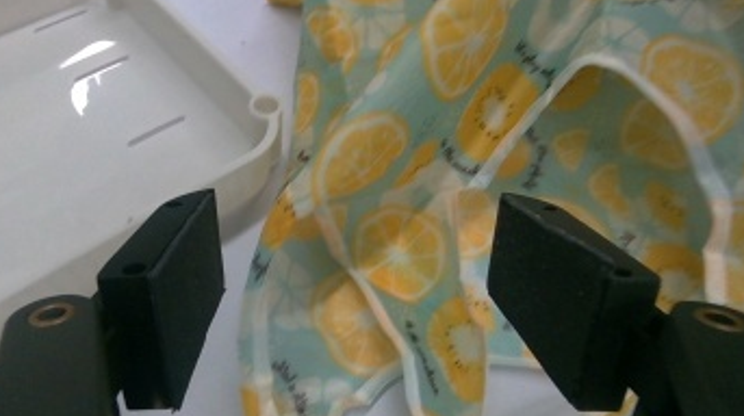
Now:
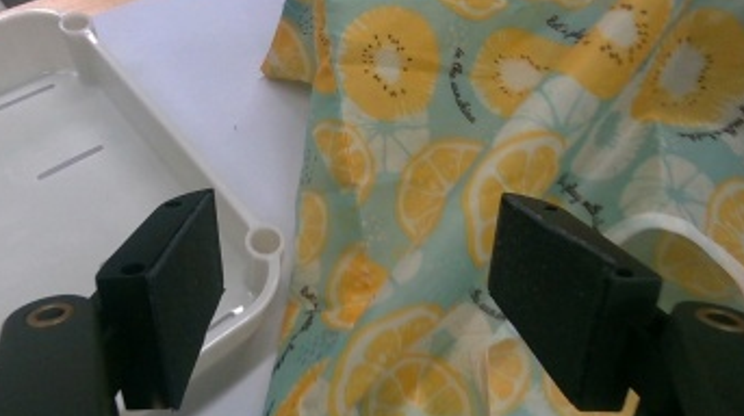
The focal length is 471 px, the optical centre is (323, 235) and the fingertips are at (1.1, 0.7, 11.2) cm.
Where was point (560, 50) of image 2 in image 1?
out of view
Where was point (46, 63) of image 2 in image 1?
out of view
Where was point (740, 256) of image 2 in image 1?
[676, 99]
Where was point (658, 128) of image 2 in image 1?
[604, 1]
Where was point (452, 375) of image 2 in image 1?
[429, 221]
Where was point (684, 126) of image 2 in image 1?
out of view
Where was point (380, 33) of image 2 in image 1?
out of view
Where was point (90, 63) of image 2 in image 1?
out of view
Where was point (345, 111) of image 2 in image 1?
out of view
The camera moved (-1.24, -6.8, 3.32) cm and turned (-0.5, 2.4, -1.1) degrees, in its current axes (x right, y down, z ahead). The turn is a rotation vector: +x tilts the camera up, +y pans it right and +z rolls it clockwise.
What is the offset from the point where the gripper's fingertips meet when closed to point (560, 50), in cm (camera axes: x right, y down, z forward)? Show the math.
Same point in image 1: out of view, so can't triangulate
Depth ≈ 20.7 cm
Right of the camera = (x - centre x) × depth / focal length = (560 - 323) × 20.7 / 471 = 10.4 cm
Down from the camera = (y - centre y) × depth / focal length = (50 - 235) × 20.7 / 471 = -8.1 cm
Offset = (right, down, depth) - fingertips = (10.4, -8.1, 20.7) - (1.1, 0.7, 11.2) = (9.3, -8.8, 9.5) cm
Is that point where the fingertips would close? no
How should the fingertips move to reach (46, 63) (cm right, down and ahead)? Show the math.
Same point in image 1: out of view, so can't triangulate
Depth ≈ 26.1 cm
Right of the camera ≈ -15.5 cm
Down from the camera ≈ -9.6 cm
Offset = (right, down, depth) - fingertips = (-15.5, -9.6, 26.1) - (1.1, 0.7, 11.2) = (-16.6, -10.3, 14.9) cm
Is that point where the fingertips would close? no
